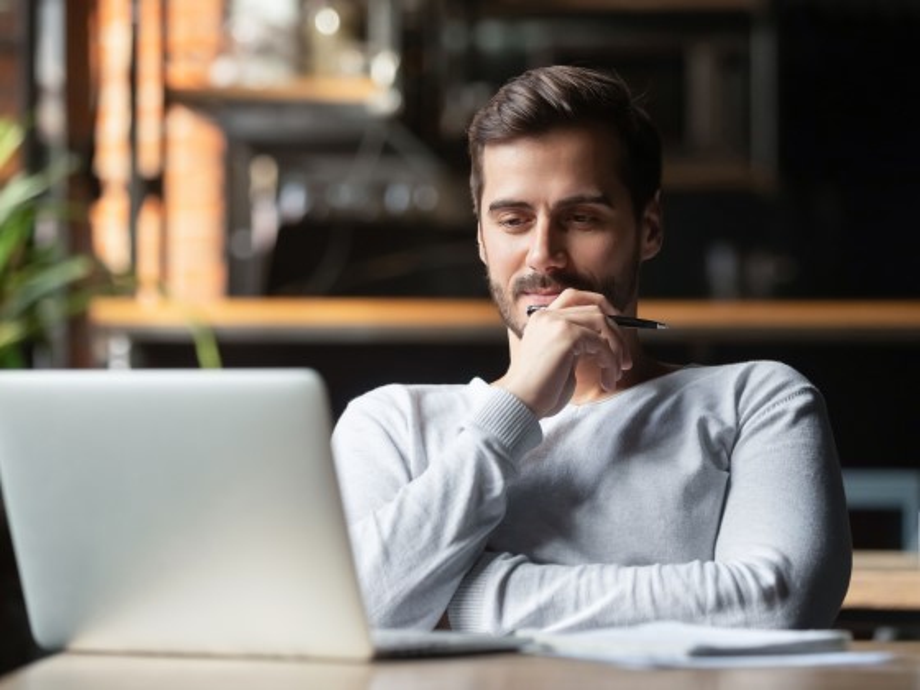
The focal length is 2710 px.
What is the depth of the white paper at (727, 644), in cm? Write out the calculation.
Edges: (518, 640), (889, 654)
Real span ~ 29.0 cm
Span in pixels = sqrt((889 - 518)**2 + (654 - 640)**2) = 371 px
Depth = focal length * real span / span in pixels = 2710 * 29.0 / 371 = 211.8 cm
